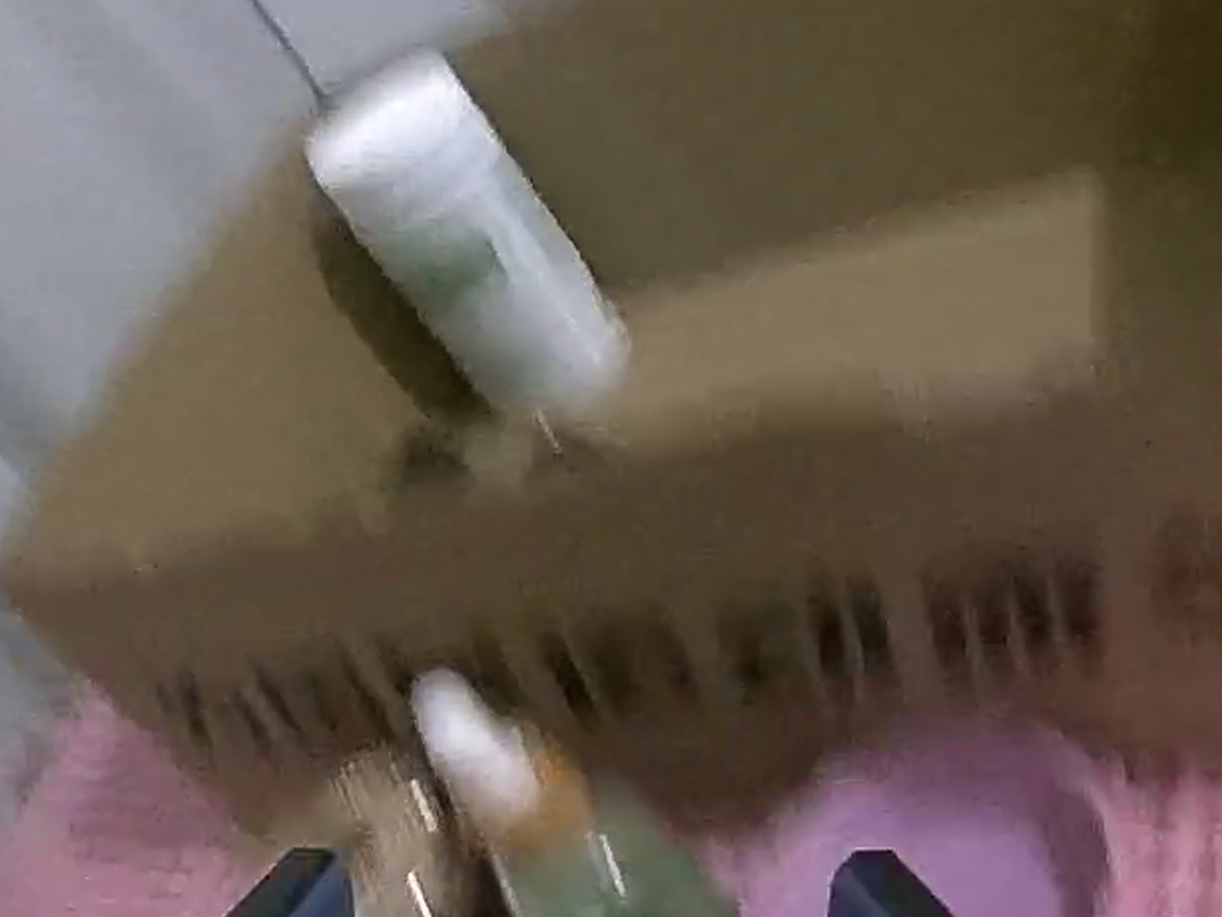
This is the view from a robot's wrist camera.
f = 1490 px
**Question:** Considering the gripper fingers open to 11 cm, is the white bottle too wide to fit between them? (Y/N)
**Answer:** N

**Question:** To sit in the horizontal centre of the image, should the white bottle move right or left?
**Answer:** Right

